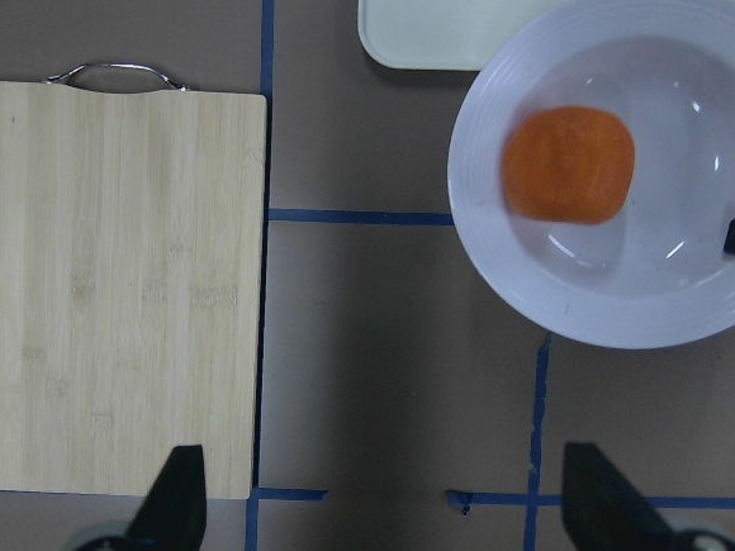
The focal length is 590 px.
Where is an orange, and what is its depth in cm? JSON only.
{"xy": [568, 165], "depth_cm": 41.8}
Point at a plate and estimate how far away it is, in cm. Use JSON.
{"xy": [584, 309], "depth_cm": 44.3}
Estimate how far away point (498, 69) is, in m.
0.412
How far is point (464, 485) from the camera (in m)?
0.502
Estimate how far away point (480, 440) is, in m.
0.499
